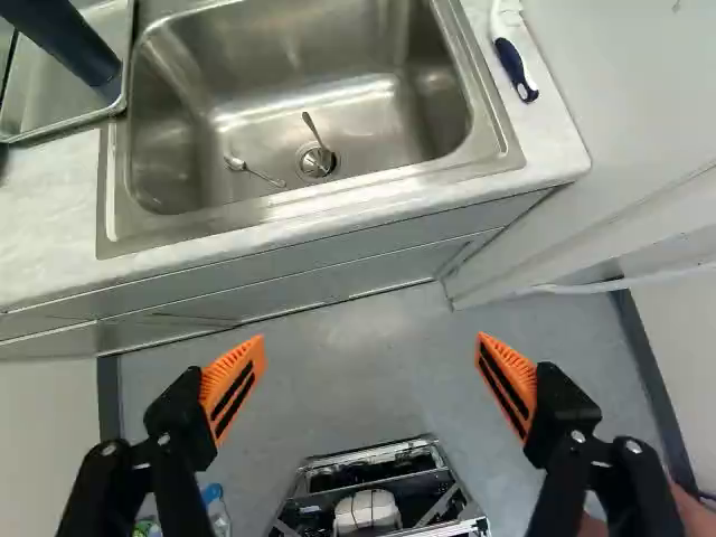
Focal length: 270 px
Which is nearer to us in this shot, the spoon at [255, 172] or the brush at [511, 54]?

the brush

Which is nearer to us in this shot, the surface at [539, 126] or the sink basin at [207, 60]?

the surface at [539, 126]

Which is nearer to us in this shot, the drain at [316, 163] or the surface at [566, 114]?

the surface at [566, 114]

